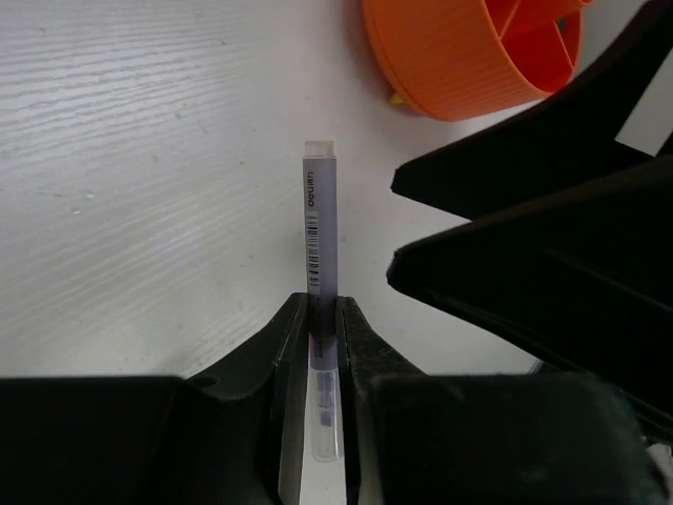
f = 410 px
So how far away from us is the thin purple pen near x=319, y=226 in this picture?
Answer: Looks like 13.9 cm.
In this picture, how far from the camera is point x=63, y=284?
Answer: 17.0 cm from the camera.
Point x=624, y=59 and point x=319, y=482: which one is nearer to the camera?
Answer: The nearer one is point x=624, y=59.
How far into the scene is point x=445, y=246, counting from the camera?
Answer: I'd estimate 10.0 cm.
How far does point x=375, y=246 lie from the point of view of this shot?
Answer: 29.1 cm.
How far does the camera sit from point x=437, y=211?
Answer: It's 33.8 cm away.
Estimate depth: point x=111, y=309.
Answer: About 18.2 cm.
